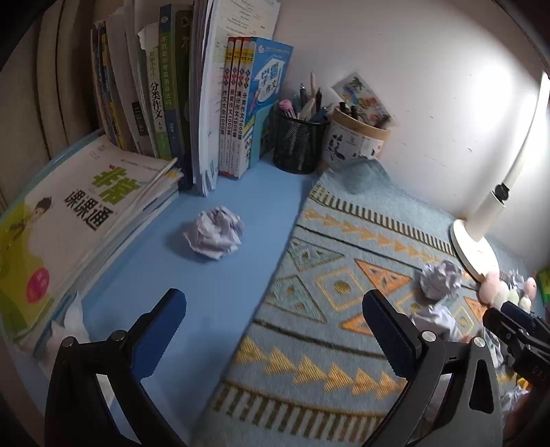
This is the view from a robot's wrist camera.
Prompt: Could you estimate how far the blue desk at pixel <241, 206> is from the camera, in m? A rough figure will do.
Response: 0.27 m

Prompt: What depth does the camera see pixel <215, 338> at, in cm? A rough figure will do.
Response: 16 cm

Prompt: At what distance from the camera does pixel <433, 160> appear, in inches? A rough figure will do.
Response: 11 in

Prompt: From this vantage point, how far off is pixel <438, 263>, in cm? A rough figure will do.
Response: 24 cm

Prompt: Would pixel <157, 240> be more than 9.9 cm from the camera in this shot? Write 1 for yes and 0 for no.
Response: 1

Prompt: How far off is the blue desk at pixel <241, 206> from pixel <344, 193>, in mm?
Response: 161 mm

